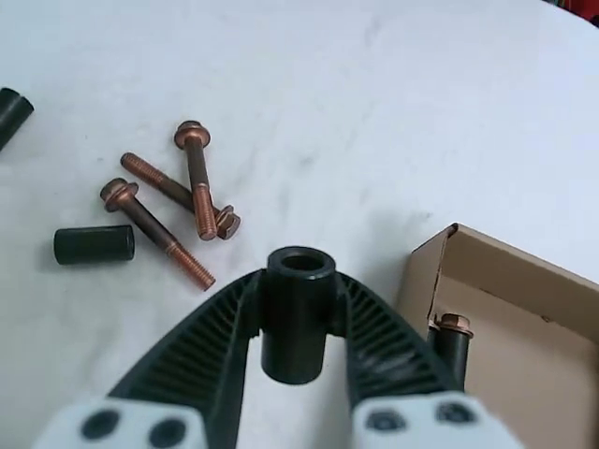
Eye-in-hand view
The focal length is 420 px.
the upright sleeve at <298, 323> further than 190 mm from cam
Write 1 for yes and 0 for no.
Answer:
0
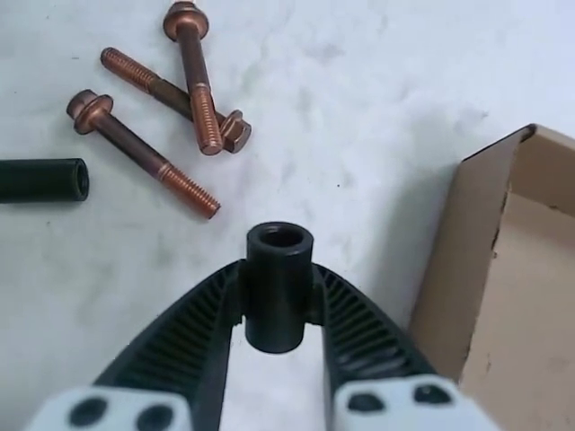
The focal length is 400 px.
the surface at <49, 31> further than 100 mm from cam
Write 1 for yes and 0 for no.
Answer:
1
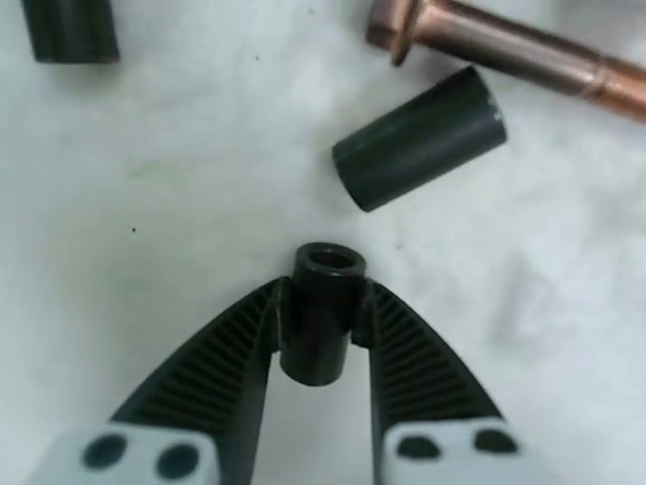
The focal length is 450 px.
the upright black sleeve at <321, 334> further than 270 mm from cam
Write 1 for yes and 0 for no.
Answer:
0
